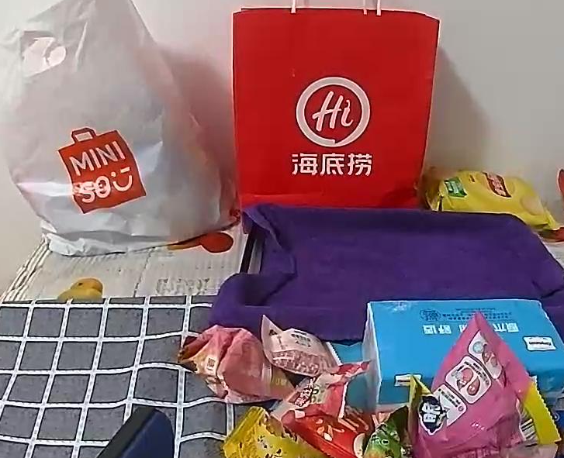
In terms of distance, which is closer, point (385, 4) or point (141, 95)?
point (141, 95)

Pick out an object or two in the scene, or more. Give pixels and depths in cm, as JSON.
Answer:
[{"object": "white Miniso plastic bag", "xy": [95, 133], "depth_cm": 49.4}, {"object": "yellow chip bag", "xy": [487, 195], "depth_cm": 60.3}, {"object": "pink packet", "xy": [472, 404], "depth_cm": 24.4}, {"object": "purple cloth-lined tray", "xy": [406, 253], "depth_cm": 54.4}, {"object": "light blue box", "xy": [460, 346], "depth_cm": 27.0}, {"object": "red paper bag", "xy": [336, 110], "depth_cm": 53.8}]

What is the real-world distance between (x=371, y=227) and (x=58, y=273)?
0.390 metres

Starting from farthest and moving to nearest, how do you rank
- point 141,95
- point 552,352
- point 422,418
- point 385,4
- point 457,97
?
point 457,97 > point 385,4 > point 141,95 > point 552,352 > point 422,418

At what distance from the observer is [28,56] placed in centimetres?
42.7

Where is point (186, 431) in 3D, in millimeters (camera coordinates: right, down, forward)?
(-77, 150, 336)

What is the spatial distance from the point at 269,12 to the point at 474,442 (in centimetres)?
45.4

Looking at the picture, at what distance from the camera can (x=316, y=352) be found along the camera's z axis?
15.06 inches

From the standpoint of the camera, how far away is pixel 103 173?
527 mm

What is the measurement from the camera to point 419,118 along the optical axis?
0.535 metres

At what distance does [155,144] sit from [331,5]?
284 millimetres

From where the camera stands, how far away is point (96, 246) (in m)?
0.569

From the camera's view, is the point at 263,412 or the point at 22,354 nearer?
the point at 263,412

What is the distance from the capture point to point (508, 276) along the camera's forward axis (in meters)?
0.491

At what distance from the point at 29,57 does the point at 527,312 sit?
53.7 cm

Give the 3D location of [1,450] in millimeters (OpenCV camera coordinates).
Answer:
(-237, 166, 308)

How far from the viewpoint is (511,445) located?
0.828ft

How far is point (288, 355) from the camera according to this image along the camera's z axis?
365 millimetres
